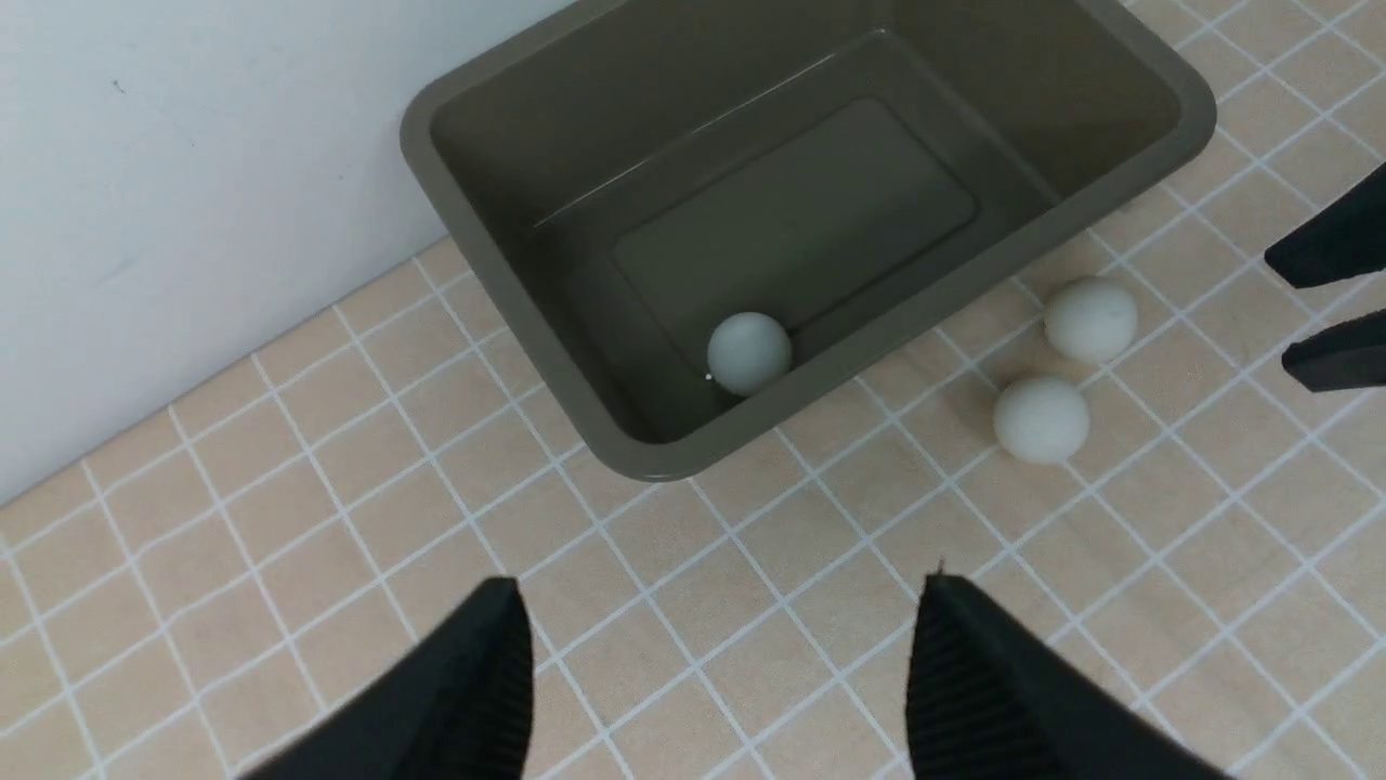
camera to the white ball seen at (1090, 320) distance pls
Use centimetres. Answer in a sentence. The white ball seen at (1090, 320) sits 44.1 cm from the camera.
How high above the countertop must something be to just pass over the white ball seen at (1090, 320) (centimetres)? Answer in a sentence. Measured up from the countertop, the highest point of the white ball seen at (1090, 320) is at 3.8 cm.
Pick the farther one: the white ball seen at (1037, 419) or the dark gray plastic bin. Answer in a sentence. When the white ball seen at (1037, 419) and the dark gray plastic bin are compared by camera distance, the farther is the dark gray plastic bin.
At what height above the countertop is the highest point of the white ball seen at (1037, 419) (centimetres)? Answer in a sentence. The top of the white ball seen at (1037, 419) is 3.6 cm above the countertop.
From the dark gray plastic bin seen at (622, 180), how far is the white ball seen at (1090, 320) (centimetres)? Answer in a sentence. The actual distance between the dark gray plastic bin seen at (622, 180) and the white ball seen at (1090, 320) is close to 25.5 cm.
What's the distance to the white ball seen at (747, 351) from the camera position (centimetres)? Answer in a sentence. The depth of the white ball seen at (747, 351) is 45.5 cm.
